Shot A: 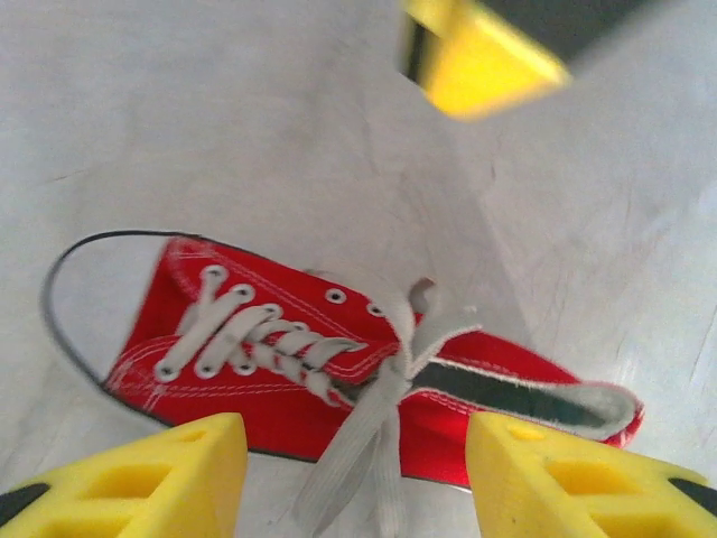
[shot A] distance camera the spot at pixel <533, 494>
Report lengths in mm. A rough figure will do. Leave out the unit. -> 62
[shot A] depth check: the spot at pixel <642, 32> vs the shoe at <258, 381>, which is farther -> spot at pixel <642, 32>
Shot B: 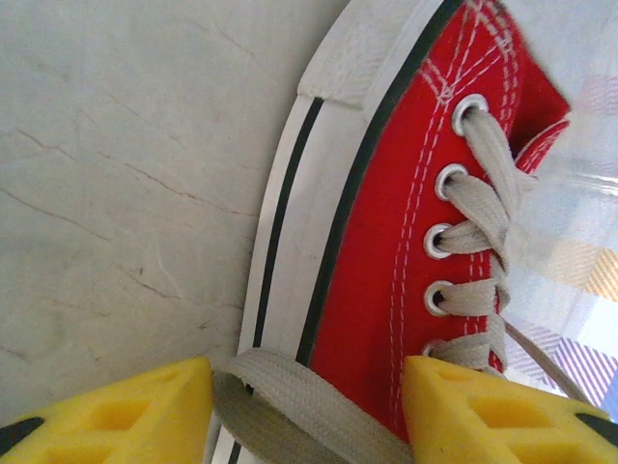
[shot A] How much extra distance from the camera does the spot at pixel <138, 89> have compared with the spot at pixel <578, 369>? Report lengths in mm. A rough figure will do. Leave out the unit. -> 50
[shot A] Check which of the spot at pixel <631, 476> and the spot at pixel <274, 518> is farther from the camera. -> spot at pixel <274, 518>
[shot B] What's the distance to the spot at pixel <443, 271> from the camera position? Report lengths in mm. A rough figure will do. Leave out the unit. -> 101
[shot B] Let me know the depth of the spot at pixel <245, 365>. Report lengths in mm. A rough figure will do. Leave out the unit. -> 88
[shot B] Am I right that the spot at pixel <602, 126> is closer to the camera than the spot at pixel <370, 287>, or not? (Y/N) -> N
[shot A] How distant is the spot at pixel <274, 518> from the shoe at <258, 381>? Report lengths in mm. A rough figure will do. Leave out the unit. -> 67
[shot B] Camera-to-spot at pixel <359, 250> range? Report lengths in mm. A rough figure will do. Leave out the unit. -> 88
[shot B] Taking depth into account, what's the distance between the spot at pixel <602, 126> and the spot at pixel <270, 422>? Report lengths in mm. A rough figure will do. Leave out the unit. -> 406
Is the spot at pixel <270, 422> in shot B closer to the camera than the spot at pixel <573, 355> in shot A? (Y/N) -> Y
